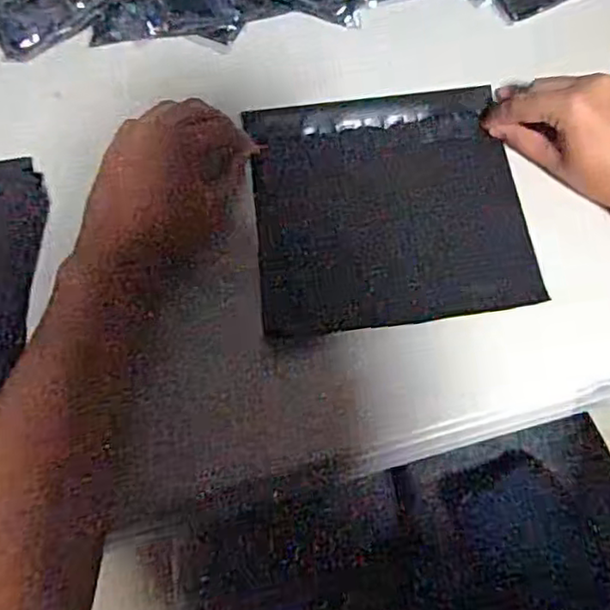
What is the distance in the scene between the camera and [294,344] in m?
0.48

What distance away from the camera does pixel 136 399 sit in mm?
422

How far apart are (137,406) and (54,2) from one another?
35.4 centimetres

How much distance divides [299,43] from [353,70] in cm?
5.5

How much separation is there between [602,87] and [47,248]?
41.9 centimetres

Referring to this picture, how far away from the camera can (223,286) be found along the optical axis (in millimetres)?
468

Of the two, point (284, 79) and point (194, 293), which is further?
point (284, 79)

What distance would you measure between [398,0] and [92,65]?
27.9 cm

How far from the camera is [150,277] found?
44.2 centimetres

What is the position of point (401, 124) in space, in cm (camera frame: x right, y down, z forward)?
(7.8, -14.7, 50.9)

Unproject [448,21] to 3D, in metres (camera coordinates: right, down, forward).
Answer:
(0.133, -0.266, 0.569)

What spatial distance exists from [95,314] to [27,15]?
0.990ft

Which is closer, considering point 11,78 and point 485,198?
point 485,198

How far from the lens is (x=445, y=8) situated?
0.56 meters

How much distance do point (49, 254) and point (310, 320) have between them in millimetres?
200

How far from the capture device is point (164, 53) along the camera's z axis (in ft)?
1.84

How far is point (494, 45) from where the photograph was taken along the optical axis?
571 mm

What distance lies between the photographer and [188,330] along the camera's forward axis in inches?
17.71

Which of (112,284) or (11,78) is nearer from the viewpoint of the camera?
(112,284)

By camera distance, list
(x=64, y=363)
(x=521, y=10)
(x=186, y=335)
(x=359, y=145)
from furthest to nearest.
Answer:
(x=521, y=10)
(x=359, y=145)
(x=186, y=335)
(x=64, y=363)

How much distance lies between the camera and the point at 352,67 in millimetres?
576

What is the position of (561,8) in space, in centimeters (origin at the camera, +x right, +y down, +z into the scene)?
(24.3, -28.1, 56.1)

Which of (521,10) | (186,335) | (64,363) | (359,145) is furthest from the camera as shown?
(521,10)
